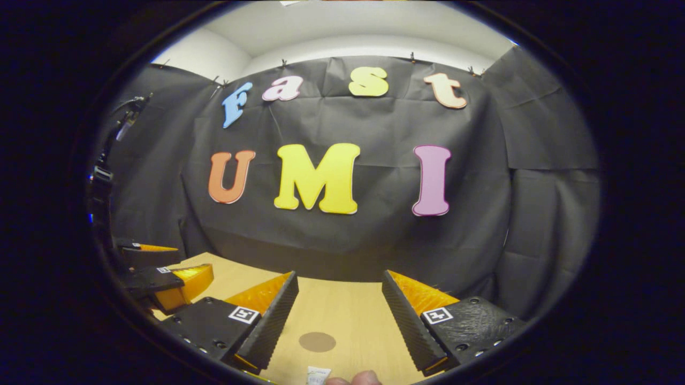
<question>What's the range from the camera to the surface at (451, 163) (centimeters)? Tell me briefly.</question>
<answer>58.2 centimeters from the camera.</answer>
<question>What's the range from the camera to the surface at (255, 274) (centimeters)? Tell me briefly.</question>
<answer>66.3 centimeters from the camera.</answer>
<question>What's the range from the camera to the surface at (317, 145) (centimeters)? Tell me briefly.</question>
<answer>65.1 centimeters from the camera.</answer>
<question>What's the range from the camera to the surface at (266, 300) (centimeters)? Tell me briefly.</question>
<answer>9.4 centimeters from the camera.</answer>
<question>What's the range from the camera to the surface at (487, 215) (centimeters)? Tell me briefly.</question>
<answer>57.3 centimeters from the camera.</answer>
